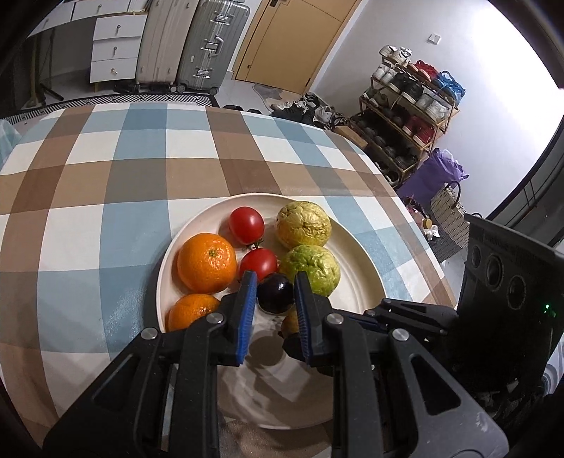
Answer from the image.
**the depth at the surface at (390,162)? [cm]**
The surface at (390,162) sits about 140.2 cm away.

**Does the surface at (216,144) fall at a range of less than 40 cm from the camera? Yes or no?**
yes

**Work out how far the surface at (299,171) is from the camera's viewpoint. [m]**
That's 0.305 m.

